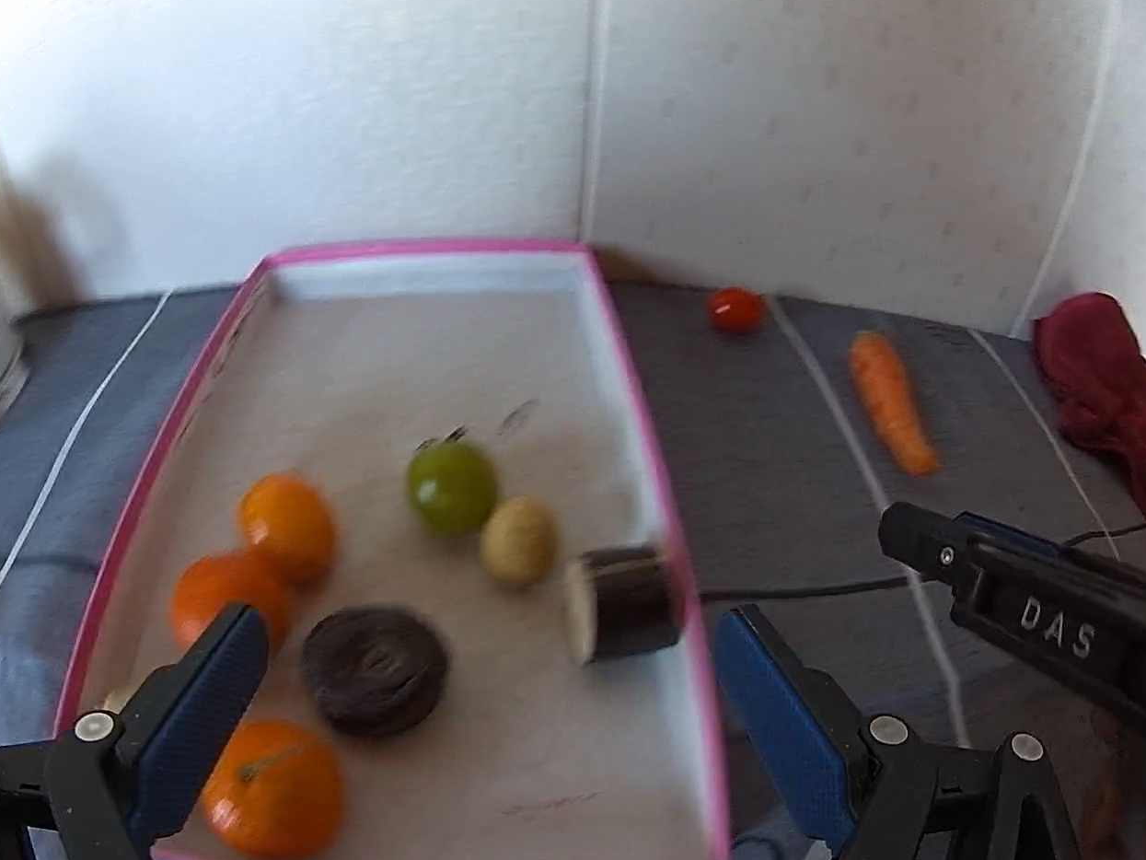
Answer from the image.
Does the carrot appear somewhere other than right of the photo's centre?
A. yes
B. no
B. no
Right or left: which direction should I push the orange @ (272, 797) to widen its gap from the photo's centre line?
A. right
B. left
B. left
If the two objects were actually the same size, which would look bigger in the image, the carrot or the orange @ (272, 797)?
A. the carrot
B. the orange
B. the orange
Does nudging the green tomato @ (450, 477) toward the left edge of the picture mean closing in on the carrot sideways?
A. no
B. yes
A. no
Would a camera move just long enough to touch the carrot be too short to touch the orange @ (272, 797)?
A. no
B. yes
A. no
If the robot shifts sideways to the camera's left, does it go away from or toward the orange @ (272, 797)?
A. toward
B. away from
A. toward
